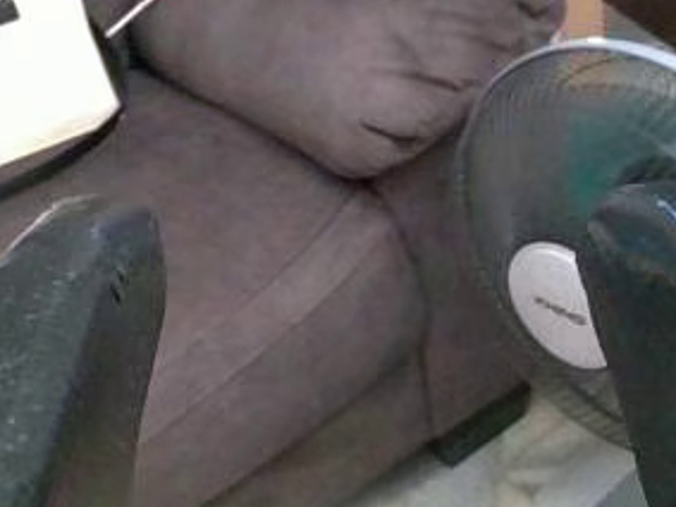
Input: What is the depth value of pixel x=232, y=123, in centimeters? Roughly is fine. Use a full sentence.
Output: The camera sees pixel x=232, y=123 at a depth of 95 centimeters.
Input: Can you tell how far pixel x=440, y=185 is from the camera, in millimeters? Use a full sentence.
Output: The depth of pixel x=440, y=185 is 872 millimeters.
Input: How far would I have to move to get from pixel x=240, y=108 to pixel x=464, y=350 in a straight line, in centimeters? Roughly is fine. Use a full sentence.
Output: Between pixel x=240, y=108 and pixel x=464, y=350, the distance is 33 centimeters.
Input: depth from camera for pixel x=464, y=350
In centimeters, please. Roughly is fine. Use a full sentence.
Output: The z-distance from the camera to pixel x=464, y=350 is 99 centimeters.
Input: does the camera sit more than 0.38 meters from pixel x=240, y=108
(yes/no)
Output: yes
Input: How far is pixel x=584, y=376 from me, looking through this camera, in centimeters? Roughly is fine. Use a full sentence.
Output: Pixel x=584, y=376 is at a depth of 73 centimeters.
